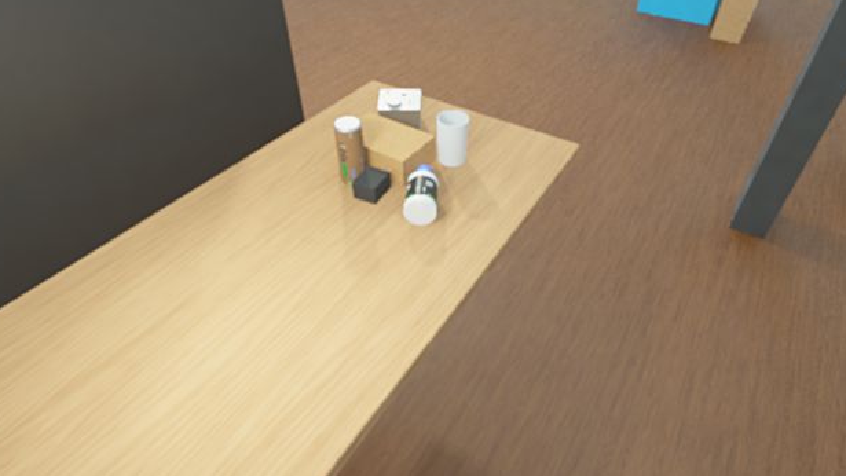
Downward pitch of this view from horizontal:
43°
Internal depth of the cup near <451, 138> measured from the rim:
97 millimetres
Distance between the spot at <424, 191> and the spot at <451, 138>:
172 millimetres
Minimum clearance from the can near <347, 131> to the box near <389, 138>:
9 millimetres
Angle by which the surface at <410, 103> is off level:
2°
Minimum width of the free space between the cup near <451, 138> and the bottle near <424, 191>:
70 millimetres
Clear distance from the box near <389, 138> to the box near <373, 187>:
14 millimetres
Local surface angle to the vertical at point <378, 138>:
90°
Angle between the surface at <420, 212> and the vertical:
0°
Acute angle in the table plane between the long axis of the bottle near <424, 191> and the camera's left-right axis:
86°
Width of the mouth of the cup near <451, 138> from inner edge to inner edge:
63 millimetres
